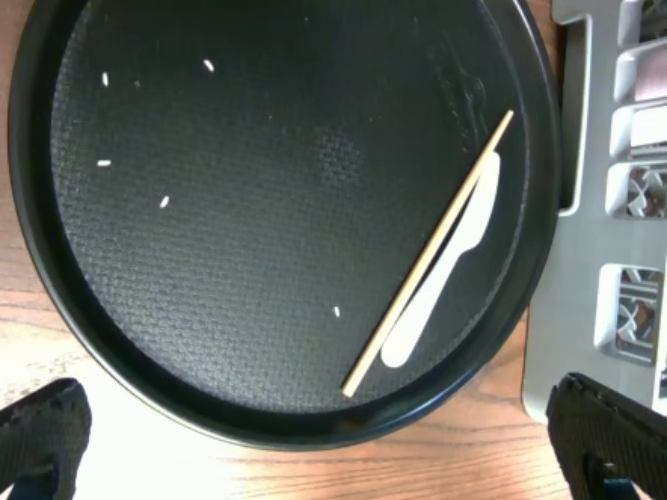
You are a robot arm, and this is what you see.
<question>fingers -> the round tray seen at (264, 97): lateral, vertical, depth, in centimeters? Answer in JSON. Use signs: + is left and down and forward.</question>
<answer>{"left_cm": 3.3, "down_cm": -1.4, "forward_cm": 22.8}</answer>
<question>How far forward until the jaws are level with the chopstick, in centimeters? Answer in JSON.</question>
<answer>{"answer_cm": 22.8}</answer>
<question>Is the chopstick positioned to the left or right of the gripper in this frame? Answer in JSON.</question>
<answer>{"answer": "right"}</answer>
